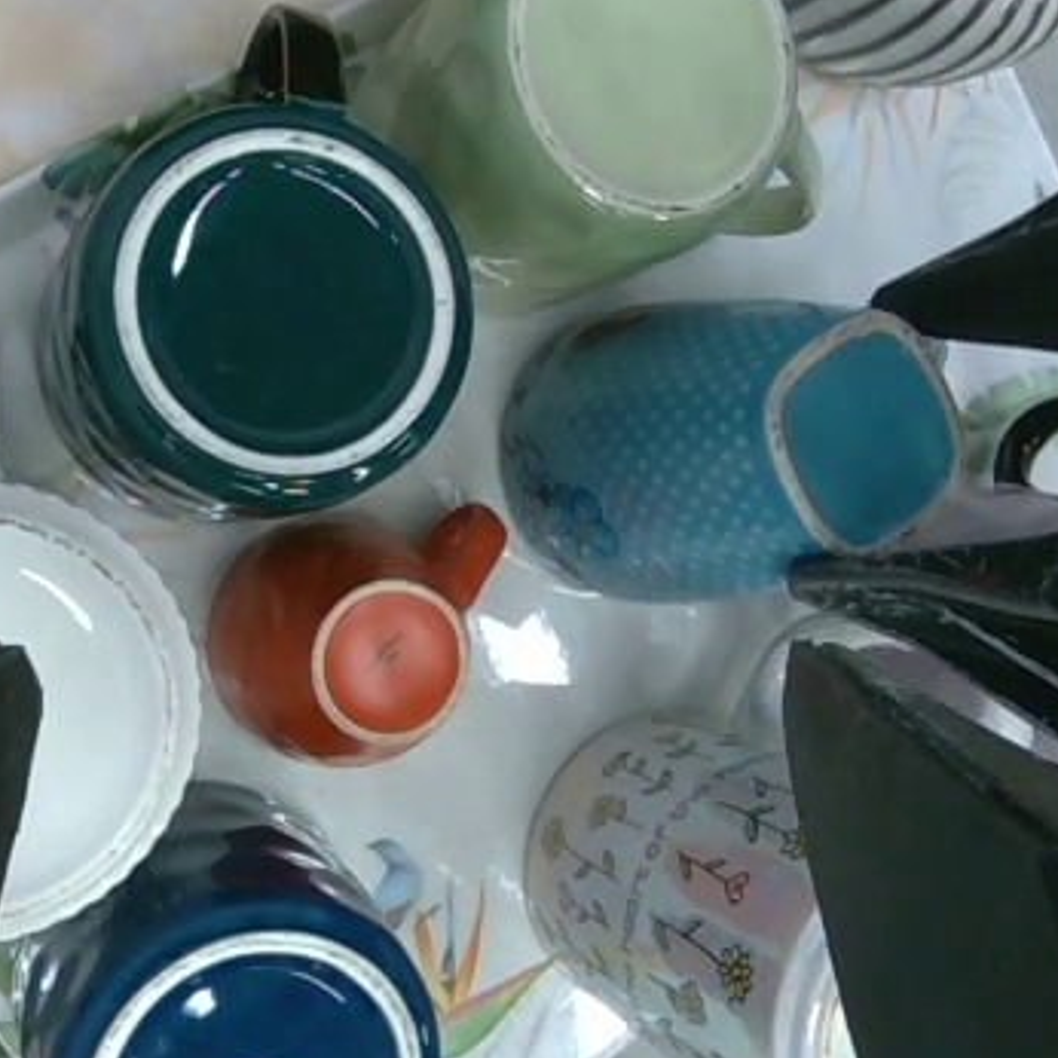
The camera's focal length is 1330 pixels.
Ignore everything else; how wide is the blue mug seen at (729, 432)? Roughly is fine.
68 millimetres
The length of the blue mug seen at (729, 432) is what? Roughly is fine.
117 millimetres
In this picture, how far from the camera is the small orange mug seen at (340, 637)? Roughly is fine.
298 millimetres
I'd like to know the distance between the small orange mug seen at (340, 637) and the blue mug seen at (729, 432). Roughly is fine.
97 millimetres
